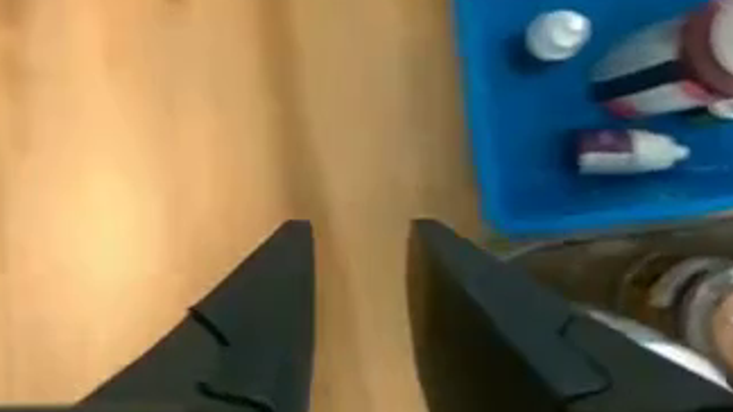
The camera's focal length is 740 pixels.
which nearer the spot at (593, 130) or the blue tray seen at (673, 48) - The blue tray seen at (673, 48).
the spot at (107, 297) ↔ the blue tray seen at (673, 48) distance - 0.228 m.
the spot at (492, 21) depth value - 0.309 m.
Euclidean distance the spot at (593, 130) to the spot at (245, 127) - 0.141 m.
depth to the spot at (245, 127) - 0.298 m.
